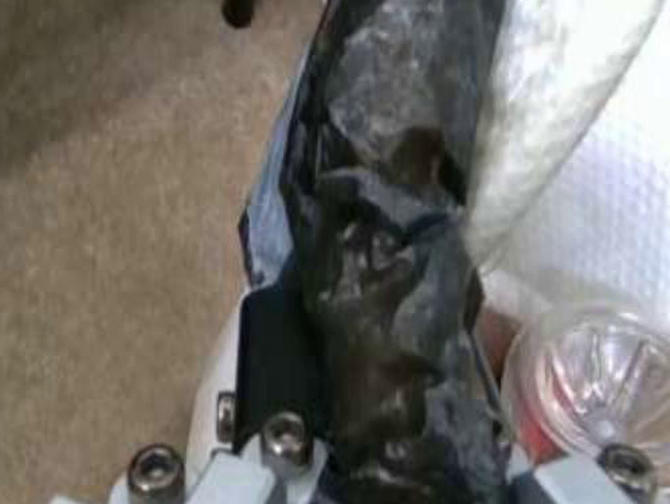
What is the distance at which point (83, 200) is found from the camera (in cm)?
44.1

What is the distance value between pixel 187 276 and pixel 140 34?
0.534 ft

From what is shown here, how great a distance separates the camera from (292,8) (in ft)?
1.900

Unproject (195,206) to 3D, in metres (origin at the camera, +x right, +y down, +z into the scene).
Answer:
(-0.102, -0.025, 0.471)

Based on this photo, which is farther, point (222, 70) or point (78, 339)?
point (222, 70)

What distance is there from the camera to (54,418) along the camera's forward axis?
38.2 centimetres

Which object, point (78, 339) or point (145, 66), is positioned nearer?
point (78, 339)

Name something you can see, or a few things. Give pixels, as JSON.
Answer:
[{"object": "black bag", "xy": [391, 241]}]

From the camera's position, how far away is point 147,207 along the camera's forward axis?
1.499ft

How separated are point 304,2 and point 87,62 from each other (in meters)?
0.199

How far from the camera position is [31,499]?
0.360m

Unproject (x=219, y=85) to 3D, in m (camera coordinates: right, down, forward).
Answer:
(-0.093, -0.099, 0.520)

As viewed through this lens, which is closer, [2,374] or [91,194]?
[2,374]

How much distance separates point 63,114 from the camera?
0.460 meters

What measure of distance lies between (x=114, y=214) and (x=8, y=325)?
3.59 inches

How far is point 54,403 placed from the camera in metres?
0.384

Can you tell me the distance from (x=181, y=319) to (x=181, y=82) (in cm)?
15.3

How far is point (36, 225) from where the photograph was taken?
0.422m
